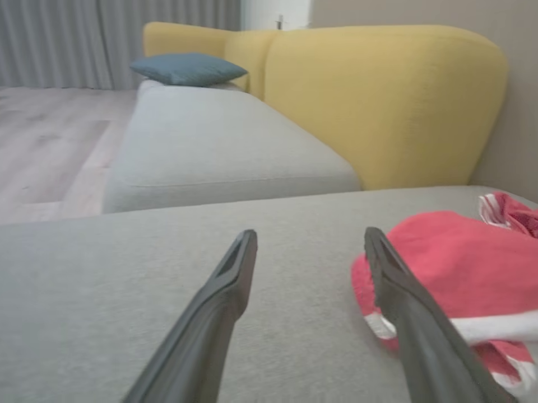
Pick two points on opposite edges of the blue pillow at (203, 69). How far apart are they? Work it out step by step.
Real span ≈ 60.7 cm
Edge pixels: (132, 69), (244, 69)
Span in pixels = 244 - 132 = 112 px
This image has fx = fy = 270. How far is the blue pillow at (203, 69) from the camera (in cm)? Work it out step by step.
Distance from the camera = focal length * real span / span in pixels = 270 * 60.7 / 112 = 146.3 cm
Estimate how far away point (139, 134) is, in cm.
65.4
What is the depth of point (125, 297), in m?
0.221
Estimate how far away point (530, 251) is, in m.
0.208
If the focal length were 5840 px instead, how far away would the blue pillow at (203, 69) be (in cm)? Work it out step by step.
Distance from the camera = focal length * real span / span in pixels = 5840 * 60.7 / 112 = 3165.1 cm
